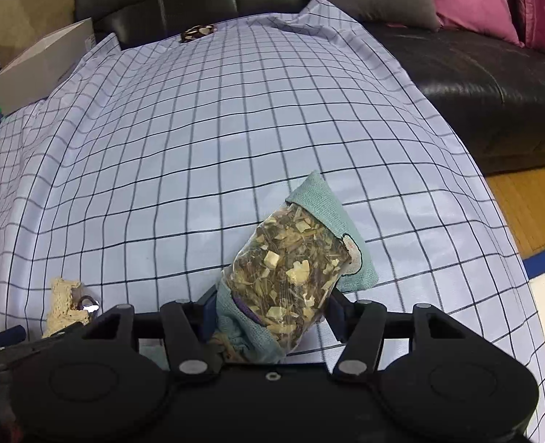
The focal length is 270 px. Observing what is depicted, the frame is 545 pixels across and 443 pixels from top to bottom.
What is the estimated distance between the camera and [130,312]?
0.265ft

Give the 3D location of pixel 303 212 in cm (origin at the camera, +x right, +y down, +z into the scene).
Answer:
(1.4, -0.4, 12.5)

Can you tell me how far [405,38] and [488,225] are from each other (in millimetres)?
549

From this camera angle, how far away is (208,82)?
377 mm

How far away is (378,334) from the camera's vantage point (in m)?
0.071

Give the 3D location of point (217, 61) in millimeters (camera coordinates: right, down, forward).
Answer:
(-99, -290, 423)

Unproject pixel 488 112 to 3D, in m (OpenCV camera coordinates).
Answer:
(0.458, -0.232, 0.405)

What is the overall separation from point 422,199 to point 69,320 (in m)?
0.356

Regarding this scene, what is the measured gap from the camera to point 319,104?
32.0 centimetres

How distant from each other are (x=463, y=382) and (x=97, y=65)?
2.622 feet

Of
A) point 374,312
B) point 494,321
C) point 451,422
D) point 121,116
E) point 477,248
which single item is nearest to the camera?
point 451,422

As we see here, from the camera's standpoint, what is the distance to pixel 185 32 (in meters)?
0.608

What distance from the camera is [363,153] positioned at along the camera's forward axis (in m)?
0.268

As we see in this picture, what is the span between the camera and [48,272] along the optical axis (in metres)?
0.240

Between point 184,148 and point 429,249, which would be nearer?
point 429,249

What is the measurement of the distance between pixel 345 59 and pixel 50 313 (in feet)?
1.910

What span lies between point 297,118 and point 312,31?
41.0 centimetres

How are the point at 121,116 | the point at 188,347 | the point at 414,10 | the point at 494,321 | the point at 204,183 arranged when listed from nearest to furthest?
1. the point at 188,347
2. the point at 494,321
3. the point at 204,183
4. the point at 121,116
5. the point at 414,10

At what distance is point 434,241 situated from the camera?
207 mm

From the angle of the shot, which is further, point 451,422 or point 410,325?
point 410,325

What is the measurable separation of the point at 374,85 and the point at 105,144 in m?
0.421

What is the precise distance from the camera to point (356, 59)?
452mm

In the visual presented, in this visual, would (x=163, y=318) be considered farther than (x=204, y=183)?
No
